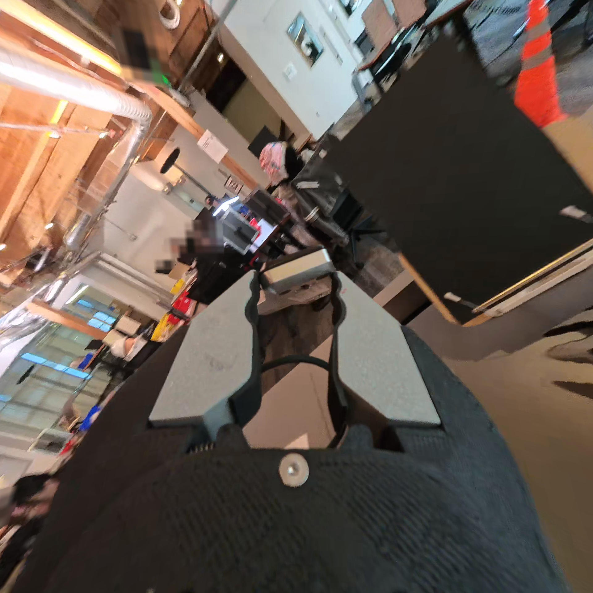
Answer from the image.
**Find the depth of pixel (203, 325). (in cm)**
9.3 cm.

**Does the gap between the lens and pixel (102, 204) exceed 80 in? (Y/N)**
Y.

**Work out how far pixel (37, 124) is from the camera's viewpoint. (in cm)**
293.2 cm.

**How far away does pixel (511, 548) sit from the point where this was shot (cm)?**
4.2 cm.

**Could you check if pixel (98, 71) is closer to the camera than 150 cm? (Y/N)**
N.

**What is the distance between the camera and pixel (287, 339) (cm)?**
253.8 cm.

